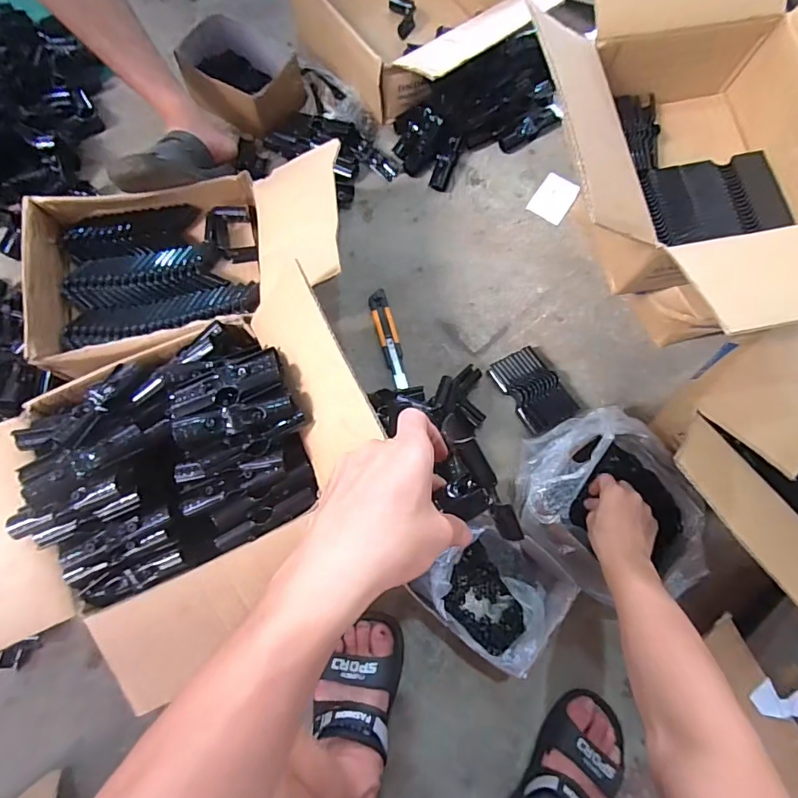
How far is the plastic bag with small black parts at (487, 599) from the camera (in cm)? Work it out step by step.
Edge pixels: (441, 557), (538, 656)
Real size across the view: about 18.8 cm
Size in the image = sqrt((538 - 441)^2 + (656 - 557)^2) = 139 px
Focal length: about 470 px
Depth = focal length * real size / size in the image = 470 * 18.8 / 139 = 63.6 cm
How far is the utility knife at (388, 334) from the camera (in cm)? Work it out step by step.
Edge pixels: (374, 292), (403, 390)
Real size across the view: about 17.3 cm
Size in the image = sqrt((403 - 374)^2 + (390 - 292)^2) = 102 px
Depth = focal length * real size / size in the image = 470 * 17.3 / 102 = 79.7 cm
